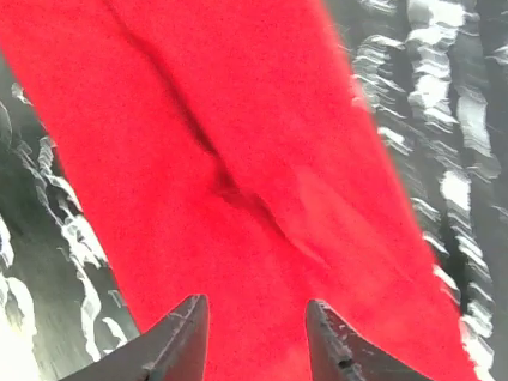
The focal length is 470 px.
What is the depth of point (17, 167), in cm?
32.1
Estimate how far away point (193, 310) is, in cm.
13.5
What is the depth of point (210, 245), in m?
0.36
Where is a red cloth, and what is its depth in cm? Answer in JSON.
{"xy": [187, 83], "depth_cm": 34.9}
